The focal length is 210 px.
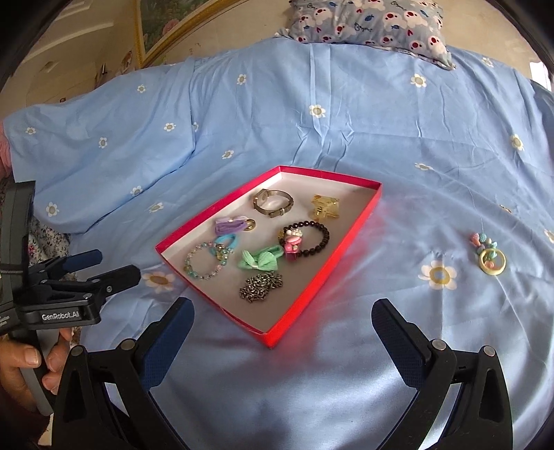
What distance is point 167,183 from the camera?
0.62 metres

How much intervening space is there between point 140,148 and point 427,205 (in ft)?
2.97

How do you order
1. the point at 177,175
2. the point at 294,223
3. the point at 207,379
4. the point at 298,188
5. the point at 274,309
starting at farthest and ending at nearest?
the point at 177,175, the point at 298,188, the point at 294,223, the point at 274,309, the point at 207,379

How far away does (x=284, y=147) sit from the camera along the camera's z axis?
1.894 ft

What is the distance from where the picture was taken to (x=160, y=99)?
68.8 cm

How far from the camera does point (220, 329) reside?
17.8cm

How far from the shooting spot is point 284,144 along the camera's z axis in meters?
0.58

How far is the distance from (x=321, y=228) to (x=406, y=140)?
385 mm

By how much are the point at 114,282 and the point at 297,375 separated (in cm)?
15.5

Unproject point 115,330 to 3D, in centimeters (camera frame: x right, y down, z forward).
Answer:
(-18.5, 10.4, 16.7)

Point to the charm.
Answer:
(488, 254)

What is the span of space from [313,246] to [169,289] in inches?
7.26

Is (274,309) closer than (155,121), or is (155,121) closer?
(274,309)

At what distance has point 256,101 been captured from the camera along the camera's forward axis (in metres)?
0.60

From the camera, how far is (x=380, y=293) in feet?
0.57

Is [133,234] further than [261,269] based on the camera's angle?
Yes

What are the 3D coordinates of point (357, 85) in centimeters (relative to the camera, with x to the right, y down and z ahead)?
(21.6, -43.5, 46.7)

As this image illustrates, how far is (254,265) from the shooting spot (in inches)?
9.01
